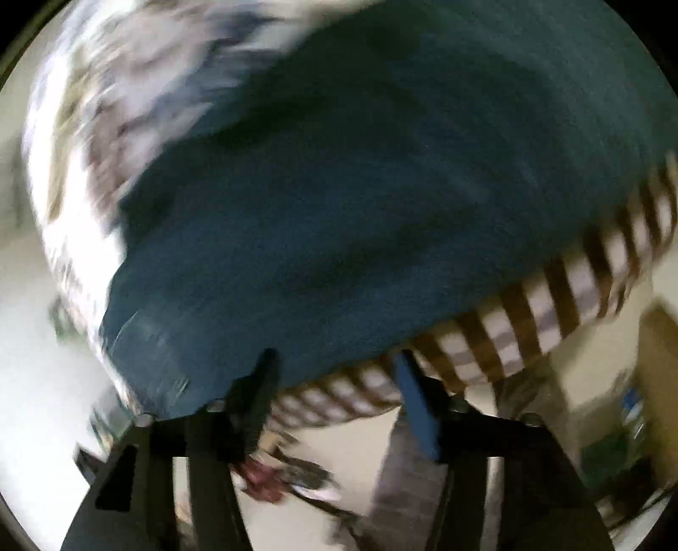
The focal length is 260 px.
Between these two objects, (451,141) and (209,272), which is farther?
(209,272)

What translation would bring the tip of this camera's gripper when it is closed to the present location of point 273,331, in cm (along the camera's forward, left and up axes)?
(3.4, 4.2, 0.9)

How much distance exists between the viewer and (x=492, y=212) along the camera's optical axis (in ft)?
0.365

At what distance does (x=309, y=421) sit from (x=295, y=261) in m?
0.151

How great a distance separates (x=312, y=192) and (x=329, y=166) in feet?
0.055

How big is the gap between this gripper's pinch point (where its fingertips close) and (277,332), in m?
0.052

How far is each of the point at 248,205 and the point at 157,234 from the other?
91 millimetres

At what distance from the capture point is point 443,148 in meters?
0.108

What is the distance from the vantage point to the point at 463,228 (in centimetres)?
11.9

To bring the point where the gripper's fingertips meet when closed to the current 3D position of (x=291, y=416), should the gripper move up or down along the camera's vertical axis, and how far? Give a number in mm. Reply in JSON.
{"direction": "down", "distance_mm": 79}

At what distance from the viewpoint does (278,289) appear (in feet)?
0.505

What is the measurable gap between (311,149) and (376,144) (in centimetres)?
3.5

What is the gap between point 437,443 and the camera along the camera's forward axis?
0.209ft

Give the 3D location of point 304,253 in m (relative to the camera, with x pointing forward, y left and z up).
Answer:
(0.141, 0.018, 0.020)

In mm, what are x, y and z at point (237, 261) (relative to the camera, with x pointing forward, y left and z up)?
(154, 62, 18)

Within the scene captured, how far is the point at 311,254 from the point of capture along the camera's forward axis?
141 millimetres

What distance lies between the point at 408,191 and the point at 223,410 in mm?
125

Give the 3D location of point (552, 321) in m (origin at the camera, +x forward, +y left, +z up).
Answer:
(0.129, -0.149, -0.022)

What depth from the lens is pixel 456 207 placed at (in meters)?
0.116

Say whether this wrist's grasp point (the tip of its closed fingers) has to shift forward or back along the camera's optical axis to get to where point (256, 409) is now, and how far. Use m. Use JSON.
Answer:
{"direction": "back", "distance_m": 0.045}

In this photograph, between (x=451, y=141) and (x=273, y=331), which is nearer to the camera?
(x=451, y=141)

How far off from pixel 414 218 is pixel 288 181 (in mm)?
71

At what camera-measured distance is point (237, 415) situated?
2.88 inches

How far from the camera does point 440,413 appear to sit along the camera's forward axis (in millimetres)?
73

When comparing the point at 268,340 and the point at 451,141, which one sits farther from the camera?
the point at 268,340
